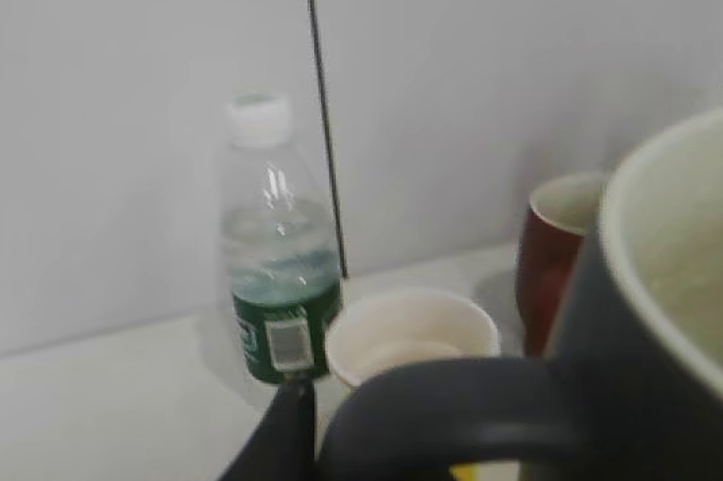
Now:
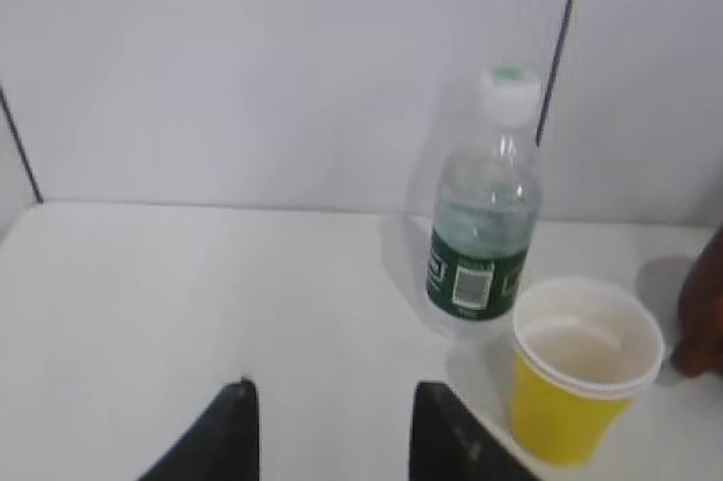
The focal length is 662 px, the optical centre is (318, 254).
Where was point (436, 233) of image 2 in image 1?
[235, 297]
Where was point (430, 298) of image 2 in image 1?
[254, 375]
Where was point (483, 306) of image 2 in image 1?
[310, 363]
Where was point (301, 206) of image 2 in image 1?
[102, 330]
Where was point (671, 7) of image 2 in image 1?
[405, 28]
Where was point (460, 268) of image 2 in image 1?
[269, 324]
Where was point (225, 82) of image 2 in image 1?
out of view
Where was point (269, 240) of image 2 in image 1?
[64, 375]
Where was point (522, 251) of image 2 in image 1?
[333, 286]
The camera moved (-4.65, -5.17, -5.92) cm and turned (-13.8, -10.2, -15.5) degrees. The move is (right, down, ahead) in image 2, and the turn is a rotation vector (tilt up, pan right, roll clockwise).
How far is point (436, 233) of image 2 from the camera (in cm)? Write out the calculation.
Same point in image 1: (235, 297)
Lens distortion: small
Without the rotation = (235, 297) rotated by (13.8, 10.2, 15.5) degrees = (365, 130)
Shift in y = 130 - 233 = -103 px
Pixels from centre = 130 - 254 = -124 px
Depth = (focal length * move down - pixels from centre * move ahead) / shift = (662 * (-5.17) - (-124) * (-5.92)) / (-103) = (-3422.54 - 734.08) / (-103) = -4156.62 / (-103) = 40.4 cm
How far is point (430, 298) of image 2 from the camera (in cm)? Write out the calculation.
Same point in image 1: (254, 375)
Lens distortion: small
Without the rotation = (254, 375) rotated by (13.8, 10.2, 15.5) degrees = (363, 210)
Shift in y = 210 - 298 = -88 px
Pixels from centre = 210 - 254 = -44 px
Depth = (focal length * move down - pixels from centre * move ahead) / shift = (662 * (-5.17) - (-44) * (-5.92)) / (-88) = (-3422.54 - 260.48) / (-88) = -3683.02 / (-88) = 41.9 cm
